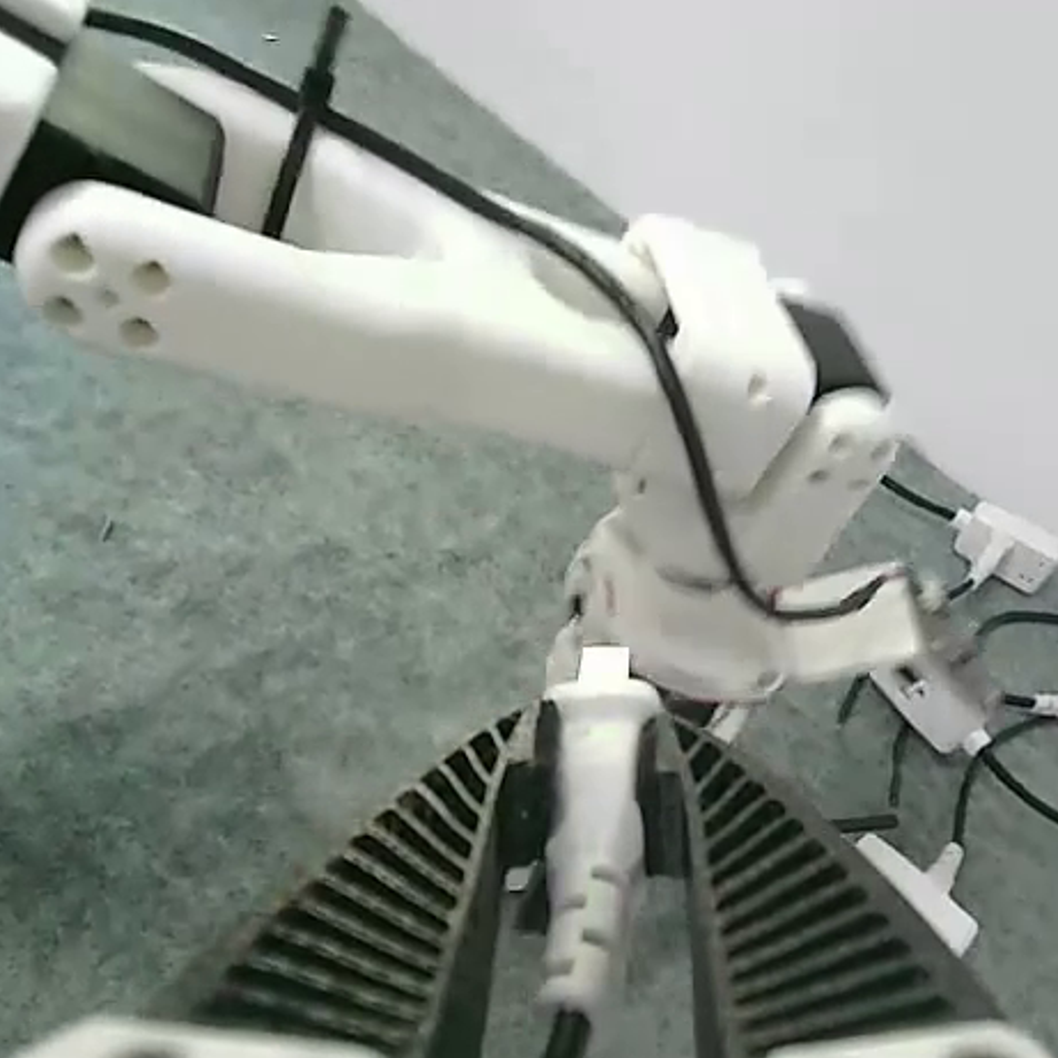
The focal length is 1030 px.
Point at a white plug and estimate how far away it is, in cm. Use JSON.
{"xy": [1006, 545], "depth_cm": 54.8}
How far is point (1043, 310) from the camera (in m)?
0.552
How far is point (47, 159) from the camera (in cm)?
17.0
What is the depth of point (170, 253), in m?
0.170
